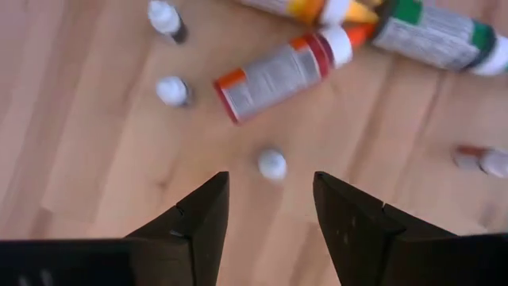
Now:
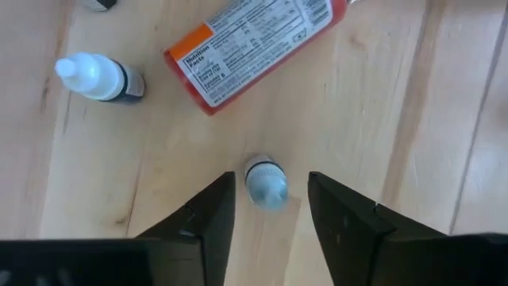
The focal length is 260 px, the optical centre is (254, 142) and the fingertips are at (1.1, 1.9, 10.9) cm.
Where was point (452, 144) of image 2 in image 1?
[393, 165]
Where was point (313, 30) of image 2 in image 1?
[308, 85]
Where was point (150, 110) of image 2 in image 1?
[194, 113]
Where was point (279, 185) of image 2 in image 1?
[281, 165]
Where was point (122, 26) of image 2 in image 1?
[186, 58]
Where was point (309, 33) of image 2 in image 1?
[305, 86]
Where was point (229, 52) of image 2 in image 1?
[254, 90]
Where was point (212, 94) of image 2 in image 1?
[239, 112]
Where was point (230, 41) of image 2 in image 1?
[256, 83]
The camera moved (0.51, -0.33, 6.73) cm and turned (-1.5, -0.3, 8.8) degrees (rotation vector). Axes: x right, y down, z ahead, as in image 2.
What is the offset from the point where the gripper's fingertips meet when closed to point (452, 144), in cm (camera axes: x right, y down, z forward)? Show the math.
Same point in image 1: (393, 165)
Lens distortion: small
Corrected for the turn = (393, 165) rotated by (1.5, 0.3, -8.8) degrees = (396, 137)
Shift in x = 396 − 452 = -56 px
Pixels from centre = 396 − 254 = 142 px
Depth = (focal length × move right − pixels from centre × move ahead) ÷ shift = (260 × 0.51 − 142 × 6.73) ÷ (-56) = (132.6 − 955.66) ÷ (-56) = -823.06 ÷ (-56) = 14.7 cm
Right of the camera ≈ 11.4 cm
Down from the camera ≈ 0.1 cm
From the fingertips = (right, down, depth) − fingertips = (11.4, 0.1, 14.7) − (1.1, 1.9, 10.9) = (10.3, -1.8, 3.8) cm
Between the fingers? no
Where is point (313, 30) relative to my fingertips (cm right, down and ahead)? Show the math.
Same point in image 1: (308, 85)
Lens distortion: small
Corrected for the turn = (308, 85) rotated by (1.5, 0.3, -8.8) degrees = (300, 70)
Shift in y = 70 − 30 = 40 px
Pixels from centre = 70 − 142 = -72 px
Depth = (focal length × move down − pixels from centre × move ahead) ÷ shift = (260 × (-0.33) − (-72) × 6.73) ÷ 40 = (-85.8 − (-484.56)) ÷ 40 = 398.76 ÷ 40 = 10.0 cm
Right of the camera = (x − centre x) × depth ÷ focal length = (313 − 254) × 10.0 ÷ 260 = 2.3 cm
Down from the camera = (y − centre y) × depth ÷ focal length = (30 − 142) × 10.0 ÷ 260 = -4.3 cm
From the fingertips = (right, down, depth) − fingertips = (2.3, -4.3, 10.0) − (1.1, 1.9, 10.9) = (1.2, -6.2, -0.9) cm
Between the fingers? no
